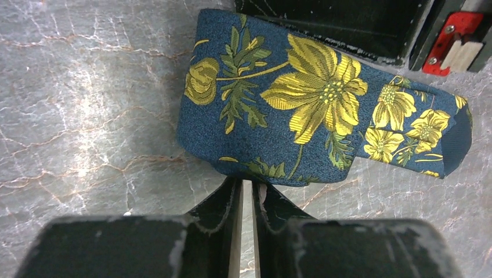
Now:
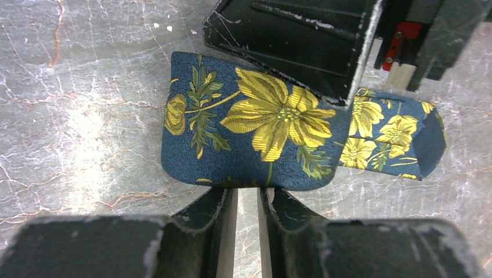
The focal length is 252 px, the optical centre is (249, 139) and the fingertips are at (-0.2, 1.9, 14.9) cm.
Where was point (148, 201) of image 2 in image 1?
[163, 166]
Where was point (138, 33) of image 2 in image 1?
out of view
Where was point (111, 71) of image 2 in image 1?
[116, 10]
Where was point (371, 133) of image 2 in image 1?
[402, 126]
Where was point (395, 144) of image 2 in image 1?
[424, 140]
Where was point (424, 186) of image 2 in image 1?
[445, 185]
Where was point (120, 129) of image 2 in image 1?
[130, 82]
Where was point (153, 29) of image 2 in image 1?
out of view
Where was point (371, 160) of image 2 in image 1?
[397, 153]
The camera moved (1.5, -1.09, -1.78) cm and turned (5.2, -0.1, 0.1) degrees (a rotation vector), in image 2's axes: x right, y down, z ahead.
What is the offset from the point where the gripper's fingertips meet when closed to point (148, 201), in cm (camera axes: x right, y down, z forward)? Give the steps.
In image 1: (163, 166)
Lens distortion: small
Corrected for the turn = (163, 166) rotated by (-5.2, 0.1, -0.1) degrees = (162, 190)
Disparity in x = 162 - 148 = 14 px
Pixels from centre = 162 - 249 = -87 px
Depth = (focal length · move right - pixels from centre · move ahead) / disparity = (252 · 1.5 - (-87) · (-1.78)) / 14 = (378 - 154.86) / 14 = 223.14 / 14 = 15.9 cm
Right of the camera ≈ -6.5 cm
Down from the camera ≈ 4.0 cm
From the fingertips = (right, down, depth) - fingertips = (-6.5, 4.0, 15.9) - (-0.2, 1.9, 14.9) = (-6.3, 2.1, 1.0) cm
Between the fingers? no
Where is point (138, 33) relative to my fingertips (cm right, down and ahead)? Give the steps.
In image 1: out of view, so can't triangulate
Estimated depth ≈ 13.7 cm
Right of the camera = (x - centre x) · depth / focal length = (138 - 249) · 13.7 / 252 = -6.0 cm
Down from the camera = (y - centre y) · depth / focal length = (33 - 139) · 13.7 / 252 = -5.8 cm
From the fingertips = (right, down, depth) - fingertips = (-6.0, -5.8, 13.7) - (-0.2, 1.9, 14.9) = (-5.8, -7.7, -1.2) cm
Between the fingers? no
